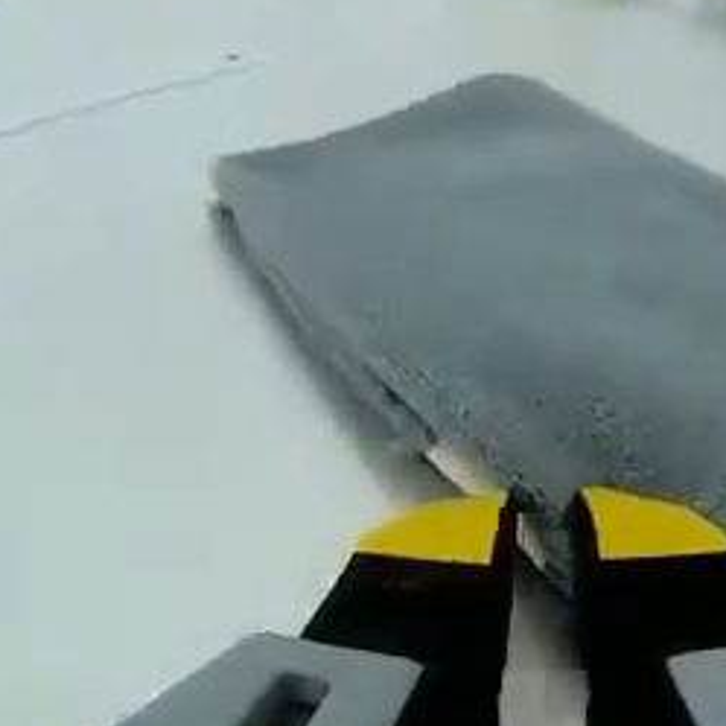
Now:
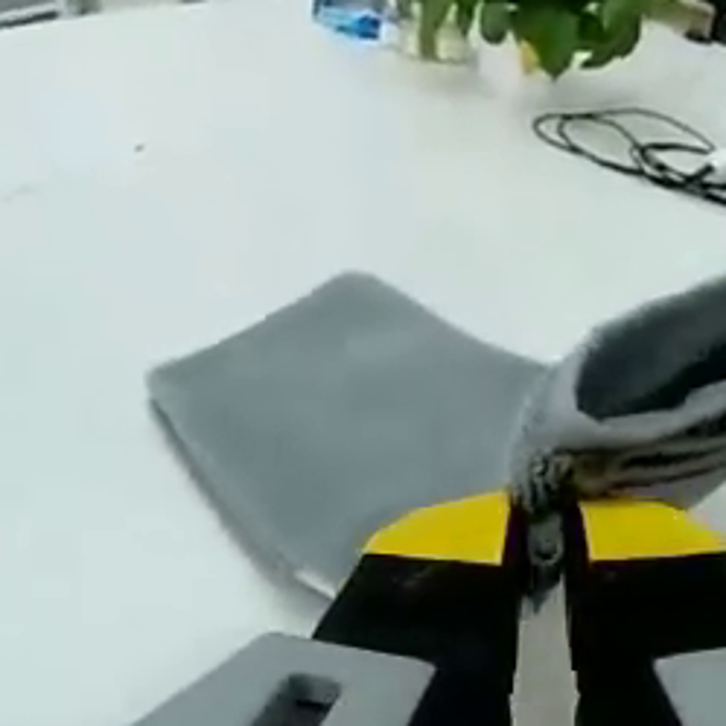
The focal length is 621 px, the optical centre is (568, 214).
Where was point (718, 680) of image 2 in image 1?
on the gripper
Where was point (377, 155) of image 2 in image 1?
[574, 59]
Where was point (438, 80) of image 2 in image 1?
out of view
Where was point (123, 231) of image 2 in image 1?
[217, 150]
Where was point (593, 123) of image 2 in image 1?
out of view
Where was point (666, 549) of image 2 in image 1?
on the gripper
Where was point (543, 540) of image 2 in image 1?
on the gripper
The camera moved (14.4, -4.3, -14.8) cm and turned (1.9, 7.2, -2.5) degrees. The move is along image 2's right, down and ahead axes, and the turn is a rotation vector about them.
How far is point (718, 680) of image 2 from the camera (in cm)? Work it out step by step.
In image 1: it moves with the camera, so can't triangulate
Depth by eye ≈ 5.0 cm
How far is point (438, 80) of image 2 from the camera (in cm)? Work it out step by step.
In image 1: out of view, so can't triangulate
Depth by eye ≈ 85.4 cm
